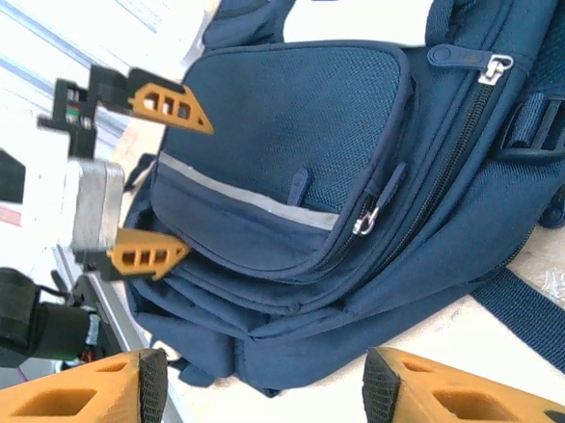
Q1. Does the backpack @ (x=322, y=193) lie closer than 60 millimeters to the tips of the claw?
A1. No.

